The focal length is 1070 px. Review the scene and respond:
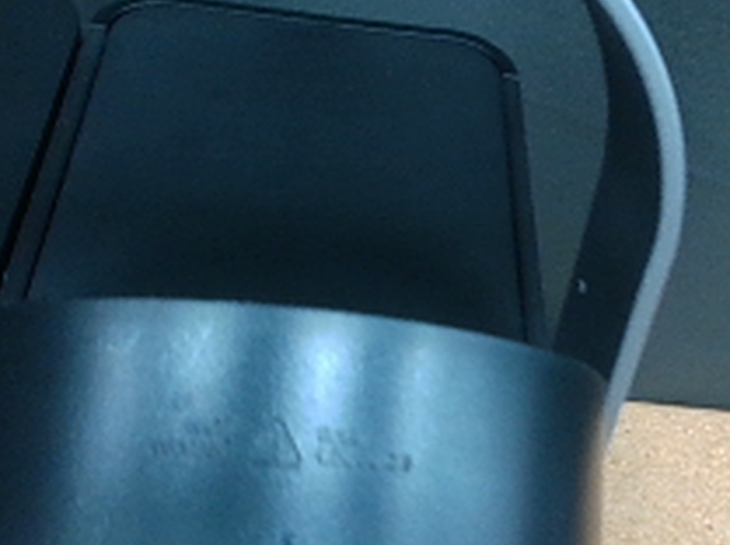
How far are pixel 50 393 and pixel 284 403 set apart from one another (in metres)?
0.029

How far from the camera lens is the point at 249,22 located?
0.301m

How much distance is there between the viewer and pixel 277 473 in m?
0.125

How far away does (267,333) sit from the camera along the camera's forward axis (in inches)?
4.99

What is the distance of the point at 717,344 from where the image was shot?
563 mm

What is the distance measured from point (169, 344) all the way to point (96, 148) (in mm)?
146

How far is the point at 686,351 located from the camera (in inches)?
22.51

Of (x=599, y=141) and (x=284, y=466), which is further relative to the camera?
(x=599, y=141)

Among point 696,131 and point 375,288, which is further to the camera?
point 696,131

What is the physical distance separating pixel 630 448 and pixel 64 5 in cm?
41.2

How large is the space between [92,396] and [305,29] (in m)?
0.193

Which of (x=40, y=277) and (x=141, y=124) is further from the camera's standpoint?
(x=141, y=124)

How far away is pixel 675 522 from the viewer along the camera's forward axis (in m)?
0.566

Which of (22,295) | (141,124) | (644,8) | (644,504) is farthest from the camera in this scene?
(644,504)

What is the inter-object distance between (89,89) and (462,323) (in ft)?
0.376

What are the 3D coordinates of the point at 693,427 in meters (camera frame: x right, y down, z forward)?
(0.187, 0.089, 0.607)

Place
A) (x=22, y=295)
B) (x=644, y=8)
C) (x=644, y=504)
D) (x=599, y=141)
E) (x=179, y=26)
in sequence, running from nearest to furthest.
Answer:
1. (x=22, y=295)
2. (x=179, y=26)
3. (x=644, y=8)
4. (x=599, y=141)
5. (x=644, y=504)

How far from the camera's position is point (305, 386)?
0.415ft

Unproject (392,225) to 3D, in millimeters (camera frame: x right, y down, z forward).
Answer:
(7, -11, 257)

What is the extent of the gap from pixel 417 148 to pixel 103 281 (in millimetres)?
88

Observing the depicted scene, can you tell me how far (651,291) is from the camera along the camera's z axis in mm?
172

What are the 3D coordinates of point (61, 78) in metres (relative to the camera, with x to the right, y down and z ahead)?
(-0.078, -0.050, 0.277)

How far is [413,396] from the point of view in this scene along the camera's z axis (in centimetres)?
13.0
